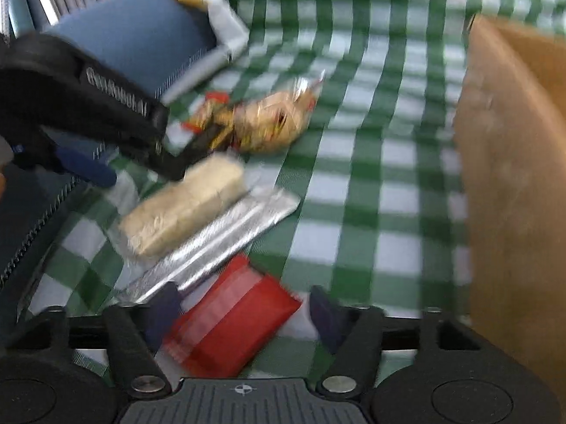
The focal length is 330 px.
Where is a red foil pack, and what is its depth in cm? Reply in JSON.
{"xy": [243, 309], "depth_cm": 14.3}
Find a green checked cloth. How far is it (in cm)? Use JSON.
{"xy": [373, 6], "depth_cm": 40.5}
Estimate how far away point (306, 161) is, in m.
0.296
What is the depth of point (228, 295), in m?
0.147
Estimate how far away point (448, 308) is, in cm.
18.0
